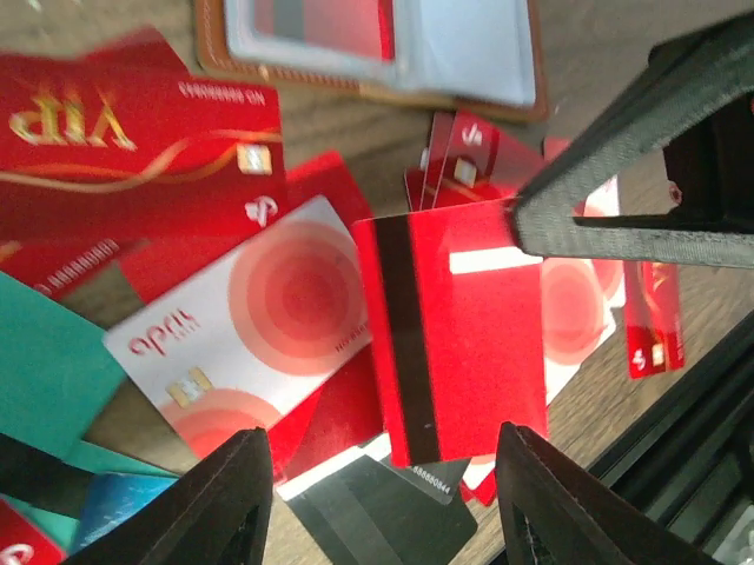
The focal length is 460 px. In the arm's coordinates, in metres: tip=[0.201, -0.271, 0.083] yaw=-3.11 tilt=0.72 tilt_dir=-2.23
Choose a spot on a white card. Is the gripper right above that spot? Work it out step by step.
White card: at (229, 352)
Where the gripper would land: (284, 407)
Offset right in the image ≈ -0.018 m
Offset up in the image ≈ 0.019 m
Image right, in the arm's axes = (cos(yaw), sin(yaw)) = (cos(-3.11), sin(-3.11)) = (-1.000, -0.032)
Image up, in the arm's axes = (-sin(yaw), cos(yaw)) = (0.032, -1.000)
Move = offset right * image right + offset up * image up = -0.018 * (-1.000, -0.032) + 0.019 * (0.032, -1.000) = (0.019, -0.018) m
New position = tip + move = (0.201, -0.271) + (0.019, -0.018) = (0.220, -0.289) m
Length of the move = sqrt(0.019^2 + (-0.018)^2) = 0.026 m
Lined up (within 0.02 m)? 0.026 >= 0.02, so no
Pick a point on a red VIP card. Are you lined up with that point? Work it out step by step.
Red VIP card: at (449, 279)
Where the gripper would land: (284, 407)
Offset right in the image ≈ 0.036 m
Offset up in the image ≈ 0.040 m
Image right, in the arm's axes = (cos(yaw), sin(yaw)) = (cos(-3.11), sin(-3.11)) = (-1.000, -0.032)
Image up, in the arm's axes = (-sin(yaw), cos(yaw)) = (0.032, -1.000)
Move = offset right * image right + offset up * image up = 0.036 * (-1.000, -0.032) + 0.040 * (0.032, -1.000) = (-0.035, -0.041) m
New position = tip + move = (0.201, -0.271) + (-0.035, -0.041) = (0.166, -0.312) m
Length of the move = sqrt((-0.035)^2 + (-0.041)^2) = 0.054 m
Lined up (within 0.02 m)? 0.054 >= 0.02, so no
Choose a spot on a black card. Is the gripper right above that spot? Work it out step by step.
Black card: at (368, 518)
Where the gripper would land: (284, 407)
Offset right in the image ≈ 0.033 m
Offset up in the image ≈ -0.044 m
Image right, in the arm's axes = (cos(yaw), sin(yaw)) = (cos(-3.11), sin(-3.11)) = (-1.000, -0.032)
Image up, in the arm's axes = (-sin(yaw), cos(yaw)) = (0.032, -1.000)
Move = offset right * image right + offset up * image up = 0.033 * (-1.000, -0.032) + (-0.044) * (0.032, -1.000) = (-0.034, 0.043) m
New position = tip + move = (0.201, -0.271) + (-0.034, 0.043) = (0.167, -0.228) m
Length of the move = sqrt((-0.034)^2 + 0.043^2) = 0.055 m
Lined up (within 0.02 m)? 0.055 >= 0.02, so no
